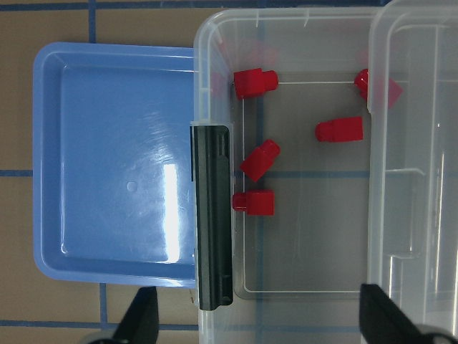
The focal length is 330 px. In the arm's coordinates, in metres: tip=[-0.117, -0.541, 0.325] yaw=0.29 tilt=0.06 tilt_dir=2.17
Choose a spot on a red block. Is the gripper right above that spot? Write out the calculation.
Red block: pixel (256, 202)
Spot straight below the gripper: (245, 203)
Error right in the picture ≈ 0.014 m
Error up in the picture ≈ 0.002 m
Picture right, in the arm's axes = (cos(yaw), sin(yaw)) = (cos(0.29), sin(0.29)) = (0.958, 0.286)
Picture up, in the arm's axes = (-sin(yaw), cos(yaw)) = (-0.286, 0.958)
Move = error right × picture right + error up × picture up = 0.014 × (0.958, 0.286) + 0.002 × (-0.286, 0.958) = (0.013, 0.006) m
Goal = tip + move = (-0.117, -0.541) + (0.013, 0.006) = (-0.104, -0.535) m
Distance to move = √(0.013² + 0.006²) = 0.014 m
Lined up (within 0.02 m)? 0.014 < 0.02, so yes
